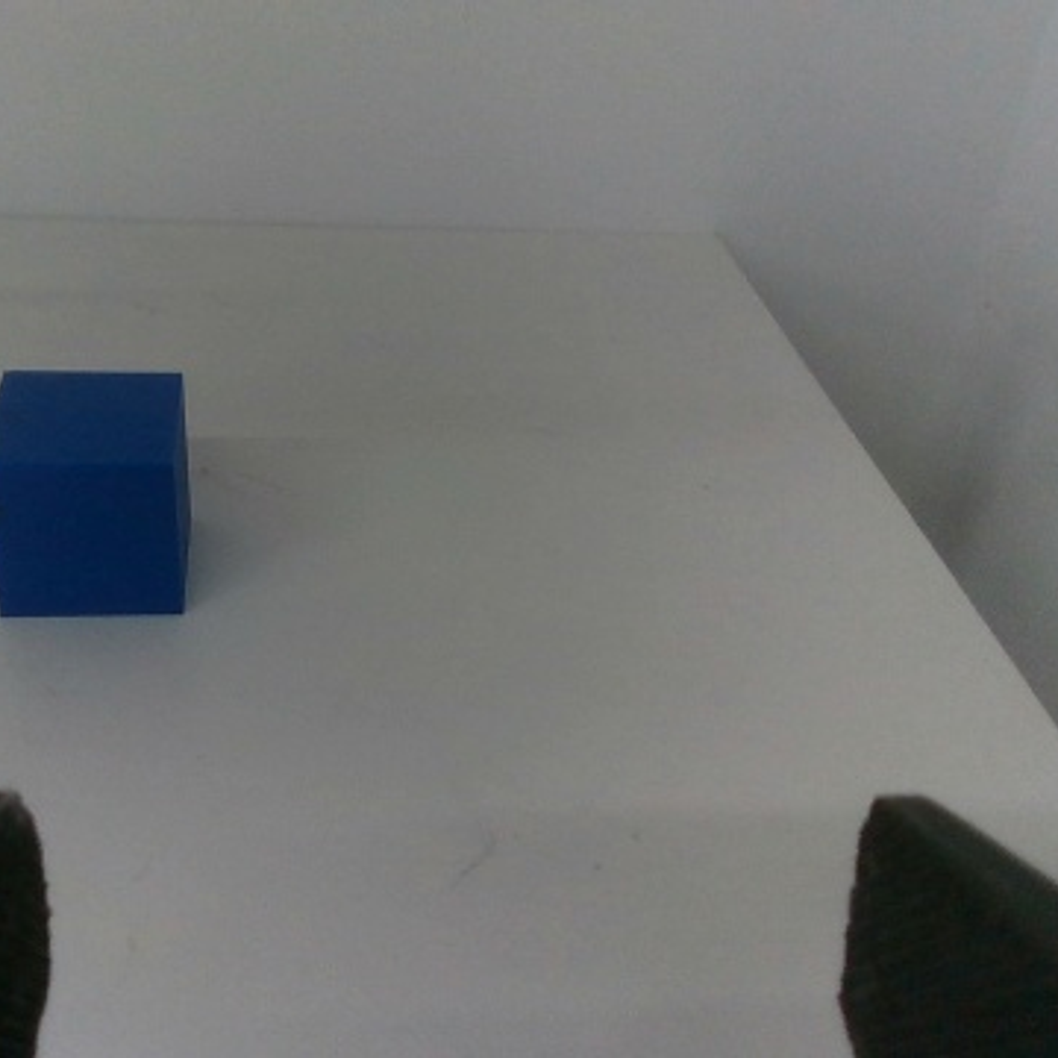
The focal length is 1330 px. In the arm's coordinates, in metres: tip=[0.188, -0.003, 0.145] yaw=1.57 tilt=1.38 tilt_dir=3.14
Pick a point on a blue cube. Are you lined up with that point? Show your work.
Blue cube: pixel (80, 465)
Where the gripper would land if lowered vertically: below the picture
Gap right in the picture ≈ -0.085 m
Gap up in the picture ≈ 0.223 m
Picture right, in the arm's axes = (cos(yaw), sin(yaw)) = (cos(1.57), sin(1.57)) = (0.001, 1.000)
Picture up, in the arm's axes = (-sin(yaw), cos(yaw)) = (-1.000, 0.001)
Move = gap right × picture right + gap up × picture up = -0.085 × (0.001, 1.000) + 0.223 × (-1.000, 0.001) = (-0.223, -0.085) m
Target = tip + move = (0.188, -0.003) + (-0.223, -0.085) = (-0.035, -0.088) m
Length of the move = √((-0.223)² + (-0.085)²) = 0.239 m
Lined up (within 0.02 m)? 0.239 ≥ 0.02, so no
